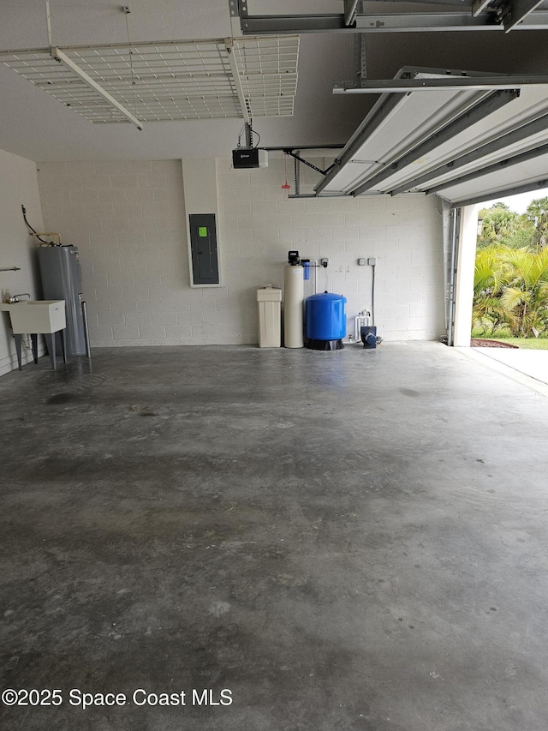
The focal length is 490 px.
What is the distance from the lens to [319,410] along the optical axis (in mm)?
4871

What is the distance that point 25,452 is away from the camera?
4.01m

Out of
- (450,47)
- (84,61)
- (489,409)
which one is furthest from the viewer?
(489,409)

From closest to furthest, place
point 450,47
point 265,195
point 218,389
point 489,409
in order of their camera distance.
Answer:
point 450,47
point 489,409
point 218,389
point 265,195

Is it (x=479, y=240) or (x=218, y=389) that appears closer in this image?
(x=218, y=389)

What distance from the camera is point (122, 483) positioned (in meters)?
3.44

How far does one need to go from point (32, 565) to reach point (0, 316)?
198 inches

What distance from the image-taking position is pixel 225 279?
26.7 ft

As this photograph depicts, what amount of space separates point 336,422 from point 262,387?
4.64ft

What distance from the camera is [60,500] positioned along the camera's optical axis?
323cm

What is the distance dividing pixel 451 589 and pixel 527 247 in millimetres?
13130

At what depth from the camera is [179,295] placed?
323 inches

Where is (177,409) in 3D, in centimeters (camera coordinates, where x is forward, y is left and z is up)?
(502, 98, -44)

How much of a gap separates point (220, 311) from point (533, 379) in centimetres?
475

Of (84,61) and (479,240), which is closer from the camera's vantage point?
(84,61)

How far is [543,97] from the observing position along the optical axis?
113 inches

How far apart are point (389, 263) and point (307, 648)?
22.6ft

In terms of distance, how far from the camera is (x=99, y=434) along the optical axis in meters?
4.39

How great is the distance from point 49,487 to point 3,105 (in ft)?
12.3

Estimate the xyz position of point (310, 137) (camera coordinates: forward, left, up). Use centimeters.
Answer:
(635, -47, 293)

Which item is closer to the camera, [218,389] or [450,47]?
[450,47]

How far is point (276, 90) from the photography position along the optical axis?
351 cm

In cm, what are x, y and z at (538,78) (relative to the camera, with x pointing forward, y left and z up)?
(259, -139, 151)
